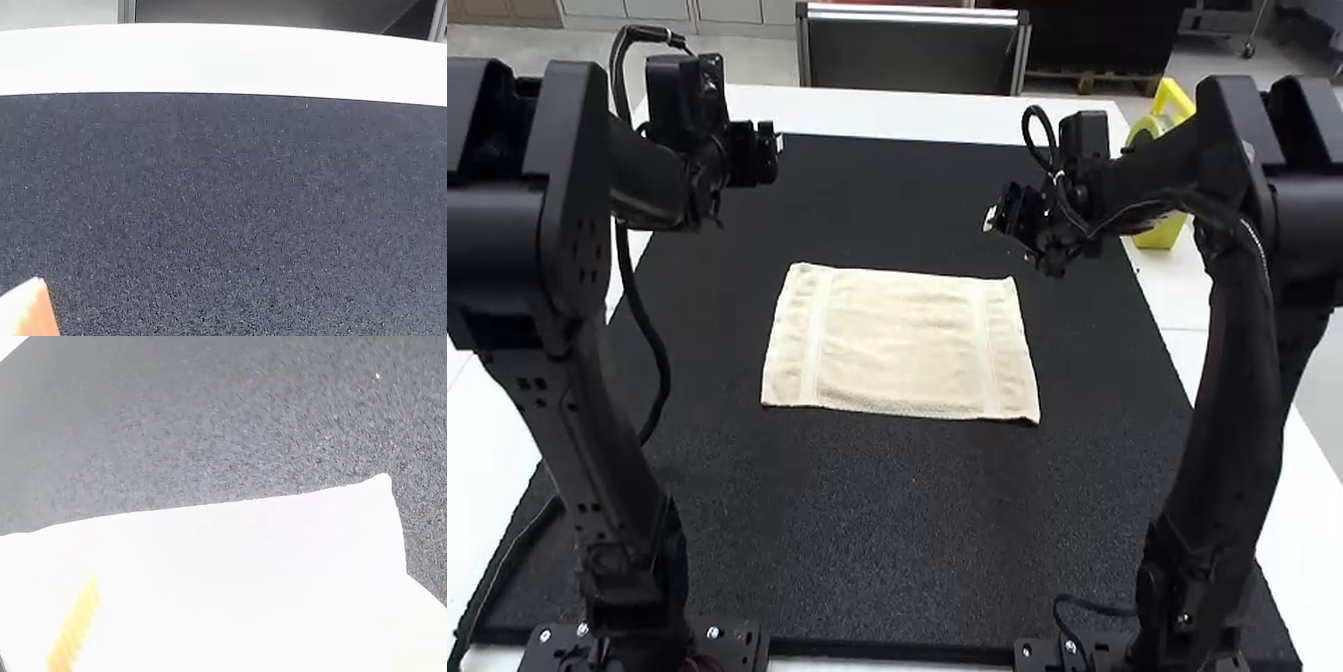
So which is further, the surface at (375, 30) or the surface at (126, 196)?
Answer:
The surface at (375, 30)
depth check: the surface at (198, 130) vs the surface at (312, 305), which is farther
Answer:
The surface at (198, 130)
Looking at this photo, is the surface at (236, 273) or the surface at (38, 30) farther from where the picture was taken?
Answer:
The surface at (38, 30)
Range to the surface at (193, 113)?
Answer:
62.4 cm
